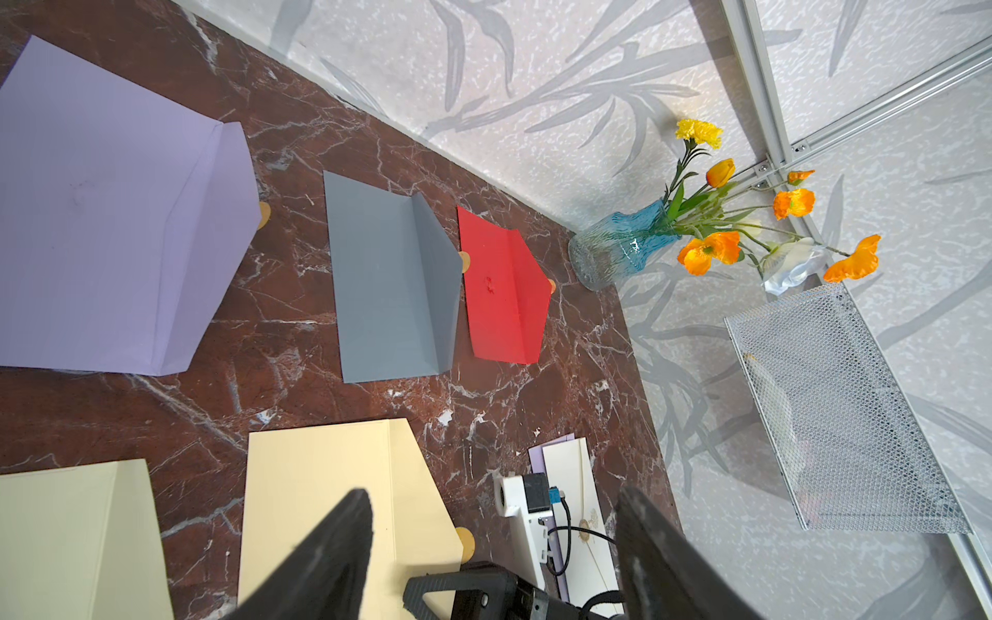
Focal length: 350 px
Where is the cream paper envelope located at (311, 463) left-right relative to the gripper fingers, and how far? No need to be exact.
6 inches left.
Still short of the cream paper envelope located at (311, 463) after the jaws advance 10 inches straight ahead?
No.
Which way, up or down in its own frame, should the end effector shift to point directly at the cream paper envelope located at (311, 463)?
Down.
